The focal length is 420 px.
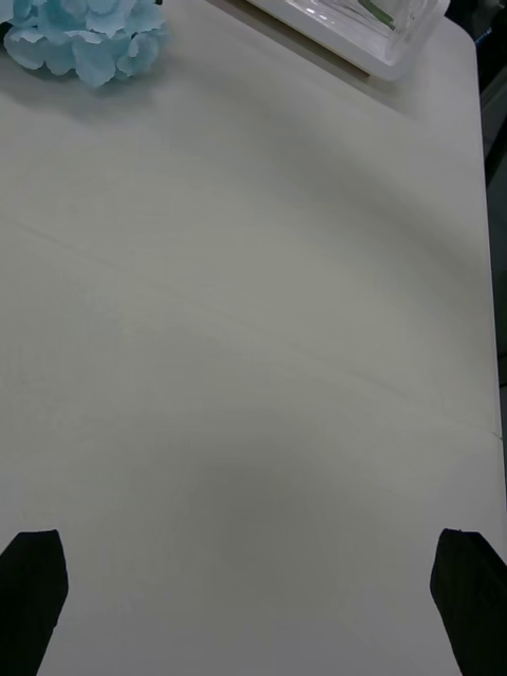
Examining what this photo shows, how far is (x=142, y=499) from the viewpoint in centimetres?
26.3

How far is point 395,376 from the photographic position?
378mm

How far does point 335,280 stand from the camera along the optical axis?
0.404 metres

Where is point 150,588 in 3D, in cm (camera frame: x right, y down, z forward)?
(-6.0, 14.9, 24.3)

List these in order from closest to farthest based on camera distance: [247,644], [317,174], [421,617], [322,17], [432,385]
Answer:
[247,644] → [421,617] → [432,385] → [317,174] → [322,17]

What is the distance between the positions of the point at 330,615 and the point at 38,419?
0.752 ft

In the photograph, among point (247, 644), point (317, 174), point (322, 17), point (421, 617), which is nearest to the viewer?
point (247, 644)

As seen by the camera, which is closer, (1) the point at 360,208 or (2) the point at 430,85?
(1) the point at 360,208

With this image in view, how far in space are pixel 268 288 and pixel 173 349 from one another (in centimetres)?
10.7

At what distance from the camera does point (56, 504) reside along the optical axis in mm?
245

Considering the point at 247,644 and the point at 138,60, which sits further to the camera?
the point at 138,60

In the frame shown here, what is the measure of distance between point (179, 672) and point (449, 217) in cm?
53.7

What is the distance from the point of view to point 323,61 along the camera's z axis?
0.579 metres

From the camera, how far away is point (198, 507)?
27.2cm

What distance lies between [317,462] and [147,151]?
319 mm

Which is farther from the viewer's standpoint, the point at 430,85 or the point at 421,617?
the point at 430,85

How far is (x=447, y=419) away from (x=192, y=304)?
0.252 metres

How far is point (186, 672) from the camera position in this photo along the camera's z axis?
0.233 meters

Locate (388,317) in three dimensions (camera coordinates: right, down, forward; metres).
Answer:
(0.135, -0.021, 0.407)

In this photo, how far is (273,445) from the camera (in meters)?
0.309

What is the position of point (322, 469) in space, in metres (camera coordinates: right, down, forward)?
(0.054, 0.100, 0.314)

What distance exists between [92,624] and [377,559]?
19.4cm

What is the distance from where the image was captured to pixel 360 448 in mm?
334
